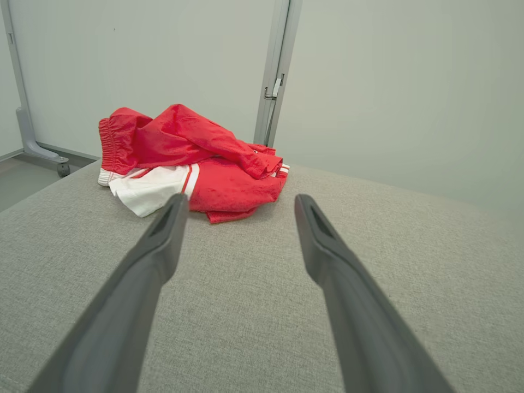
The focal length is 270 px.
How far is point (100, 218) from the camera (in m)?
0.320
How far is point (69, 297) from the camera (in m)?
0.236
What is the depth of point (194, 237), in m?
0.298
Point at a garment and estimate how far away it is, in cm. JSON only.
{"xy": [228, 172], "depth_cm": 33.1}
